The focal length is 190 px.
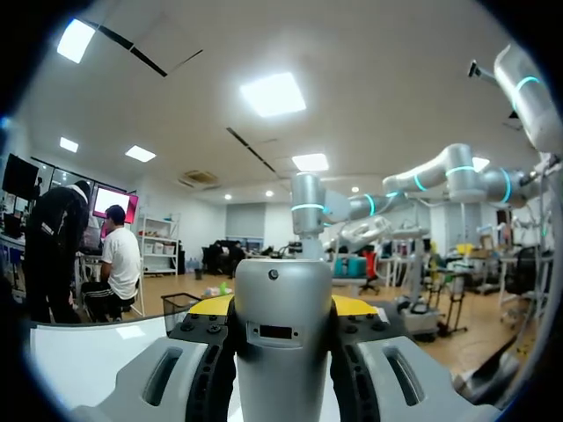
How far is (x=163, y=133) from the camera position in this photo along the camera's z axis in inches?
90.81

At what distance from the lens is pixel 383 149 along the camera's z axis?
8.928 feet

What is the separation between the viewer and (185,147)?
2823 mm

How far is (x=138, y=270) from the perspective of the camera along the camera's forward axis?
121.6 centimetres

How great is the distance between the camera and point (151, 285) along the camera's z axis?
113.63 inches

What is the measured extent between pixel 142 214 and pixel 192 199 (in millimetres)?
1752

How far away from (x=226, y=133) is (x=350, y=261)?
2447mm

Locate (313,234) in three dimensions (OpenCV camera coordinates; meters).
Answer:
(0.081, 0.049, 0.543)

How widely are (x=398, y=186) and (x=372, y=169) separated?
3218mm

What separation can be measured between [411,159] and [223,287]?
4035mm

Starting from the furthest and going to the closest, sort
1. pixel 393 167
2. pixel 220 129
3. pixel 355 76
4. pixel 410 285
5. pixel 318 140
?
pixel 393 167 > pixel 318 140 > pixel 220 129 > pixel 410 285 > pixel 355 76

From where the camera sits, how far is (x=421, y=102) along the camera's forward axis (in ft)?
4.826

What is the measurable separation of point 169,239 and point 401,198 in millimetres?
5148

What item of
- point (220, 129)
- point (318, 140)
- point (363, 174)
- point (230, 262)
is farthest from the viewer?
point (230, 262)

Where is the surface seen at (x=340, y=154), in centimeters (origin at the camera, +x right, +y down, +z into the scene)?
(97.9, -113.5, 310.4)

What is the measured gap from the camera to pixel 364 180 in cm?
397.8

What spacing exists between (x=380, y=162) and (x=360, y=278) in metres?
2.625

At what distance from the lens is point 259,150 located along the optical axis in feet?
10.241

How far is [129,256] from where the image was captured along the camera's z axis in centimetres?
112.4

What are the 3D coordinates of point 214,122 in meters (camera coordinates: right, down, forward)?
(-1.018, -1.347, 2.255)

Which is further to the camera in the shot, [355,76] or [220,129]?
[220,129]

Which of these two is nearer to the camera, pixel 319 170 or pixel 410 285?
pixel 410 285

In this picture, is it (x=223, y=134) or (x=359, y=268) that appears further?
(x=223, y=134)
